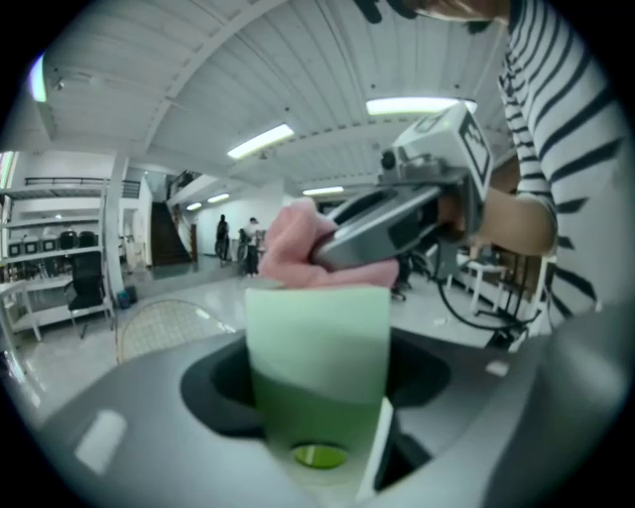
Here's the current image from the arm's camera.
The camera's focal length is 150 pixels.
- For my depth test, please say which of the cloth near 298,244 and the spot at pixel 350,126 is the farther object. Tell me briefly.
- Farther: the spot at pixel 350,126
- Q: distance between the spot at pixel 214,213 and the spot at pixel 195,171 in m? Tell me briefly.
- Estimated: 2.94 m.
